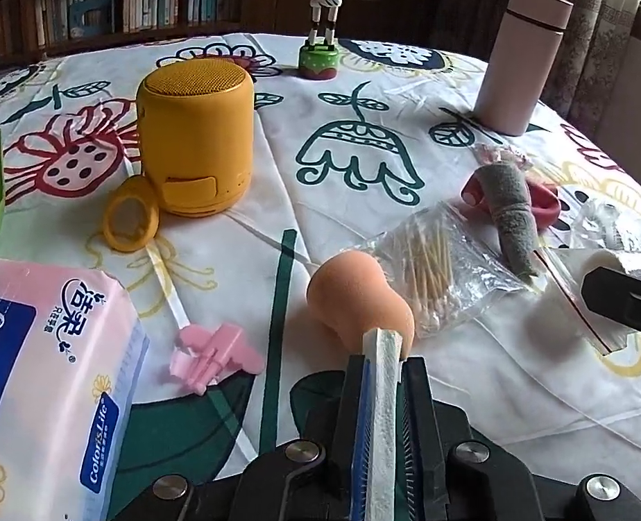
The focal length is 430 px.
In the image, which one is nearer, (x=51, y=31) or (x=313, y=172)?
(x=313, y=172)

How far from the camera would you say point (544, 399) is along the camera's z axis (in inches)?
7.23

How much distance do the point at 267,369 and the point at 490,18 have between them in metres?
1.573

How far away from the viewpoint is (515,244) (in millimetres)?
240

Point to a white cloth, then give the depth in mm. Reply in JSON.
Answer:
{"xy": [520, 411], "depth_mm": 179}

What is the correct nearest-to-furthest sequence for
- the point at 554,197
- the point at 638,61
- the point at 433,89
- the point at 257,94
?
the point at 554,197 < the point at 257,94 < the point at 433,89 < the point at 638,61

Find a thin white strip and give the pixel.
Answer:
(374, 515)

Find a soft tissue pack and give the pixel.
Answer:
(14, 411)

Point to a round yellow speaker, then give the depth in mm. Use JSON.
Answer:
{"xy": [194, 147], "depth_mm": 221}

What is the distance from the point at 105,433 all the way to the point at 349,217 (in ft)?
0.630

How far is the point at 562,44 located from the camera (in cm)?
104.9

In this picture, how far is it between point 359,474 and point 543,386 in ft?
0.516

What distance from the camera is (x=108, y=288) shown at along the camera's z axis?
0.154 metres

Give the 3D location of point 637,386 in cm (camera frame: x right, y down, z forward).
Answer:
(18.1, 7.5, 18.9)

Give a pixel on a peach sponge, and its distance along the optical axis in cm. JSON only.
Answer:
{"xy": [357, 296], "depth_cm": 18.4}

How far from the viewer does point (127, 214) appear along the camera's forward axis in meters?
0.247

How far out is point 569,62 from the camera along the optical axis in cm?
103.9

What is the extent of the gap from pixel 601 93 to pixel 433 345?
1319 mm

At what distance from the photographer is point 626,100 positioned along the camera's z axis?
1.006 m

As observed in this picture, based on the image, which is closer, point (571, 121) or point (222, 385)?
point (222, 385)

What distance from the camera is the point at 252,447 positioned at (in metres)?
0.160

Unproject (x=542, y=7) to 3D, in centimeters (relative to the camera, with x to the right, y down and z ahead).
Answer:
(19.8, -23.8, 30.7)
